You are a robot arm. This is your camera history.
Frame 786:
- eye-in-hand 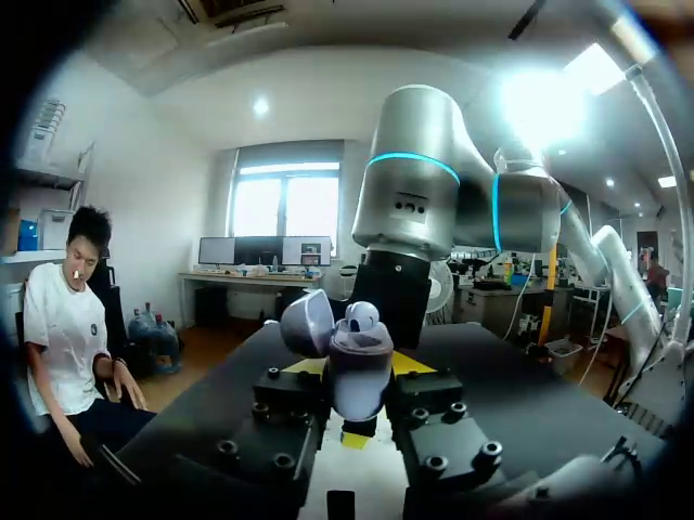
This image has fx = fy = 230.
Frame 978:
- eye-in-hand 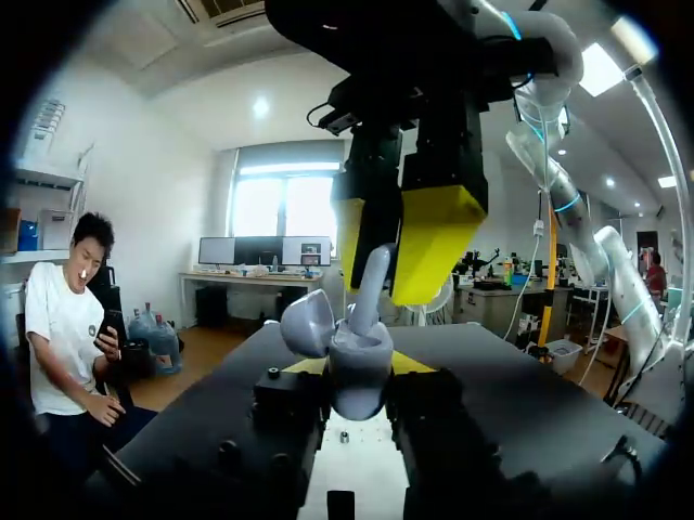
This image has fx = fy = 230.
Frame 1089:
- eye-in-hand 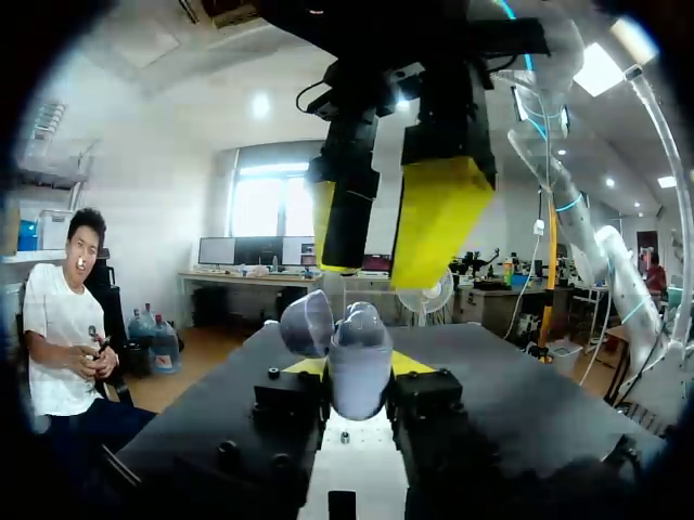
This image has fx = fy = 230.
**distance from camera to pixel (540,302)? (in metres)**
1.44 m

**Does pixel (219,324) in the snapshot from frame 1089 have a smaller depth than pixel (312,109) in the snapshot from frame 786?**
no

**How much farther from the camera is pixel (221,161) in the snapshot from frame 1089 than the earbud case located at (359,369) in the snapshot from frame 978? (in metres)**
2.63 m

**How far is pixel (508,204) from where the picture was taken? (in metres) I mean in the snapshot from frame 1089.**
2.52 m

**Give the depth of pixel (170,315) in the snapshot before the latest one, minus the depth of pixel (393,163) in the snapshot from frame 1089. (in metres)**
-0.87 m

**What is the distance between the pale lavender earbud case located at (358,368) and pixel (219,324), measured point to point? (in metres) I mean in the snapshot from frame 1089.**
3.16 m

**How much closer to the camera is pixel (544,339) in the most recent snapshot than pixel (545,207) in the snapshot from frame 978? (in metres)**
1.68 m

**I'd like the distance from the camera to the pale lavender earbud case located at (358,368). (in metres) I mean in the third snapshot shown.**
0.07 m

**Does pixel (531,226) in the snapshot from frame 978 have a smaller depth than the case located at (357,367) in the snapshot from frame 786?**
no

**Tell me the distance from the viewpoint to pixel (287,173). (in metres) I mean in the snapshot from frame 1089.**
2.87 m

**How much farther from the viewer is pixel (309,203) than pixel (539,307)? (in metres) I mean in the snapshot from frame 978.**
1.47 m

